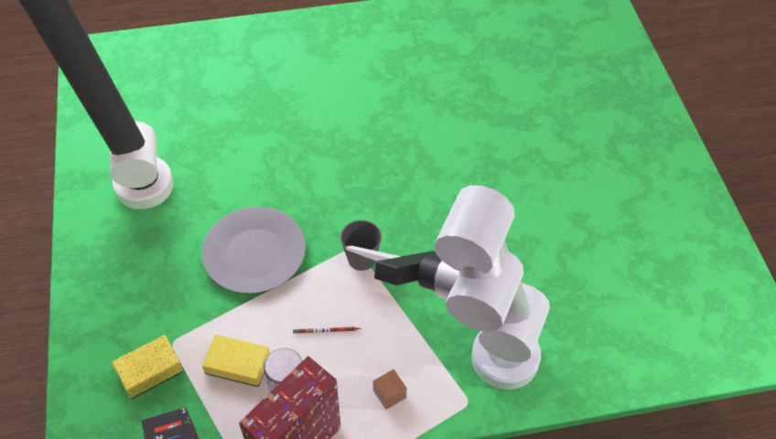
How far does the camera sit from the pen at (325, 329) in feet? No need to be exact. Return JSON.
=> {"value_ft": 5}
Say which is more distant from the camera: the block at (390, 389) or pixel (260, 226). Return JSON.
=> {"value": "pixel (260, 226)"}
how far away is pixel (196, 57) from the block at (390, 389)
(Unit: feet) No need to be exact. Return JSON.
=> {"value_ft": 3}
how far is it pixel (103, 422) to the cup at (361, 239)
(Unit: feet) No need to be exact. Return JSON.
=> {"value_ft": 2}
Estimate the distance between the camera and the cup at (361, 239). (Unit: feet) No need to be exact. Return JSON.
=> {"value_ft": 6}
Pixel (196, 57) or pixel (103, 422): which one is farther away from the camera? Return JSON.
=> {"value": "pixel (196, 57)"}
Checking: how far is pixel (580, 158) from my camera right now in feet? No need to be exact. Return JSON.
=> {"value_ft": 6}
